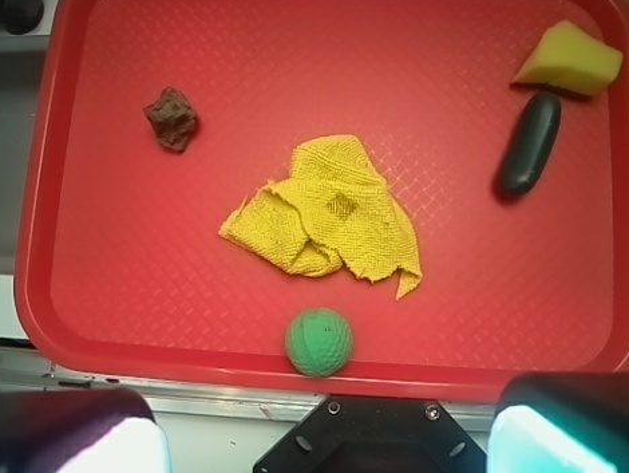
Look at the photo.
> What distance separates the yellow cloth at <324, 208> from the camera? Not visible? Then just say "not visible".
Approx. 0.275 metres
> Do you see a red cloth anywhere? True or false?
False
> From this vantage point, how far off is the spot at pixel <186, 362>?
Approx. 0.271 metres
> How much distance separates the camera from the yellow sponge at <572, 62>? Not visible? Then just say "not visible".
Approx. 0.281 metres
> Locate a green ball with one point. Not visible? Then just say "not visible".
<319, 339>
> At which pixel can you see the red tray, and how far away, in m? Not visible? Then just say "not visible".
<39, 196>, 0.286 metres
